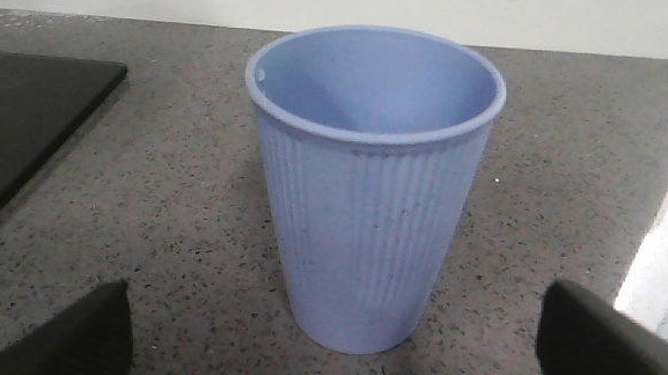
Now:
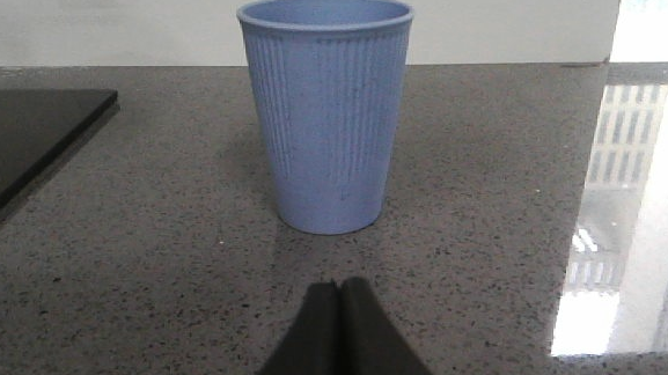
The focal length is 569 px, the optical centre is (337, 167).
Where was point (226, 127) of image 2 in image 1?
[246, 135]
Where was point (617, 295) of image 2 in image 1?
out of view
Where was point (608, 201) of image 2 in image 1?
out of view
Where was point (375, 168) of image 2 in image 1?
[421, 288]
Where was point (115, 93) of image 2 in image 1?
[123, 69]
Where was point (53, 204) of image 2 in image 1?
[19, 251]
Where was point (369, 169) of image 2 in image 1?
[413, 292]
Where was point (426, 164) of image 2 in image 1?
[487, 229]
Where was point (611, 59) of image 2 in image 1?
out of view
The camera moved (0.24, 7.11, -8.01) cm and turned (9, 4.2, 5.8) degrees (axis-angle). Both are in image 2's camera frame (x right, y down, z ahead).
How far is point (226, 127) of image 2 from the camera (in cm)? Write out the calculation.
Same point in image 1: (246, 135)
Lens distortion: small
Without the rotation = (246, 135) rotated by (-9, -4.2, -5.8) degrees = (204, 236)
Parallax in y = 236 - 127 = 109 px
Pixels from centre = 236 - 167 = 69 px
Depth = (focal length · move down - pixels from centre · move ahead) / parallax = (569 · 7.11 - 69 · (-8.01)) / 109 = (4045.59 - (-552.69)) / 109 = 4598.28 / 109 = 42.2 cm
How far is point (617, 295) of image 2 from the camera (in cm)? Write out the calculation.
Same point in image 1: out of view, so can't triangulate
Estimated depth ≈ 24.8 cm
